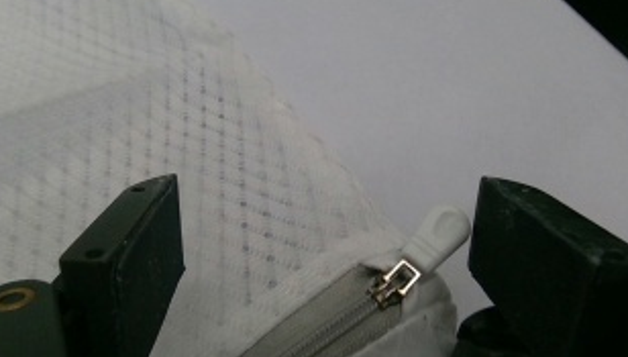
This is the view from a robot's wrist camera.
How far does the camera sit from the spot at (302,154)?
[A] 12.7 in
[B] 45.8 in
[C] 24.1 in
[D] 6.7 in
D
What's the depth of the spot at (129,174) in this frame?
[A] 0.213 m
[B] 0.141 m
B
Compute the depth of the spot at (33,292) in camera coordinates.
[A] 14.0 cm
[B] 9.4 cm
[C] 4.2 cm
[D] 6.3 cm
D
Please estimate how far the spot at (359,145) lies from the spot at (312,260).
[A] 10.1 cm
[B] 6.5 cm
B
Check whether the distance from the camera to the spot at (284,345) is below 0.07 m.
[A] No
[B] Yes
A
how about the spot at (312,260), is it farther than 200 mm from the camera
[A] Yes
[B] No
B
